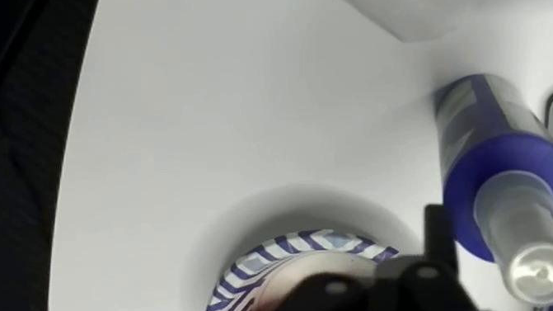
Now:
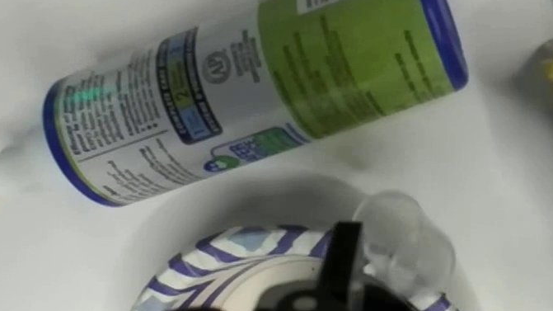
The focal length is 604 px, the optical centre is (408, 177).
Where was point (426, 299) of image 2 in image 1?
hidden
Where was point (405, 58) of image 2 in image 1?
hidden
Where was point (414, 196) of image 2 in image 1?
hidden
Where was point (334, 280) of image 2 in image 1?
on the gripper
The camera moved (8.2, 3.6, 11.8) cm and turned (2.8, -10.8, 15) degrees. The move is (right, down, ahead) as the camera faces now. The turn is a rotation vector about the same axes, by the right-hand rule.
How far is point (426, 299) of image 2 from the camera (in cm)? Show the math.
Same point in image 1: hidden, so can't triangulate
Estimated depth ≈ 21.6 cm
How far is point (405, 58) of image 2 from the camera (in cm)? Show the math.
Same point in image 1: hidden, so can't triangulate
Estimated depth ≈ 17.7 cm
